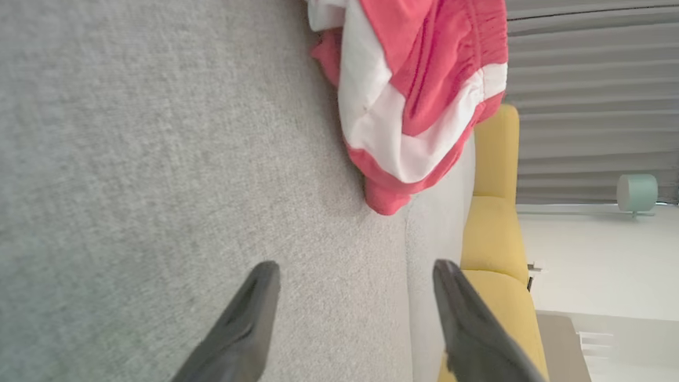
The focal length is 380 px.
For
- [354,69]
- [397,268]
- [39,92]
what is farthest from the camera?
[397,268]

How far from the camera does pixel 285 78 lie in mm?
164

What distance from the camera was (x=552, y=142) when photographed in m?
3.410

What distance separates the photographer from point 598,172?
3.347 m

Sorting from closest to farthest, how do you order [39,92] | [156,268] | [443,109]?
[39,92], [156,268], [443,109]

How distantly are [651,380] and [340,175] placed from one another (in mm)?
2170

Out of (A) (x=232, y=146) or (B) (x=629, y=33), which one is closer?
(A) (x=232, y=146)

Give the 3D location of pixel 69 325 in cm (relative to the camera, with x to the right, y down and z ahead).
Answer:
(-5.9, 2.9, 8.1)

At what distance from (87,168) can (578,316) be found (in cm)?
219.9

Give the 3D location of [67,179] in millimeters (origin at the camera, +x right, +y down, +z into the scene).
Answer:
(-58, -2, 84)

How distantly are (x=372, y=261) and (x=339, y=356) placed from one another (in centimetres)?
7.4

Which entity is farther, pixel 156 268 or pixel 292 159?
pixel 292 159

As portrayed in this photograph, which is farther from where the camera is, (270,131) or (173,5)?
(270,131)

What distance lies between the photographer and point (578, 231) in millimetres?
2803

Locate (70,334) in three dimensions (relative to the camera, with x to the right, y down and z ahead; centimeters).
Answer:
(-5.9, 3.1, 8.1)

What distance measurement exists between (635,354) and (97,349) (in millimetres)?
2344

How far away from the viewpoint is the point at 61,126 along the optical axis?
0.274 feet

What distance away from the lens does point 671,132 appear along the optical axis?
3084 millimetres

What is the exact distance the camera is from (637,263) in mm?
2210

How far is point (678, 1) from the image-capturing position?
2890mm

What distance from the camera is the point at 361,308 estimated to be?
0.759ft

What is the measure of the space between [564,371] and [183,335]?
1.782m

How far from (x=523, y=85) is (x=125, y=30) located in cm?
377.7
